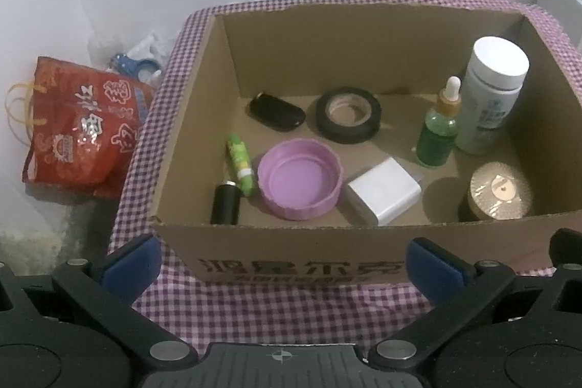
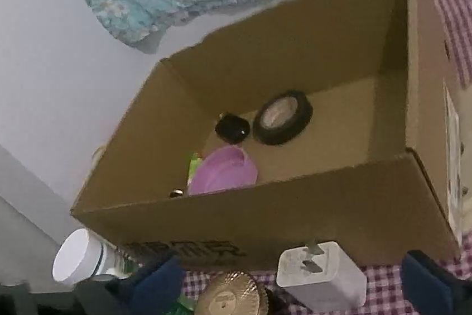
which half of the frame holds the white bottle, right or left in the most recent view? left
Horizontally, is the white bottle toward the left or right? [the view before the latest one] right
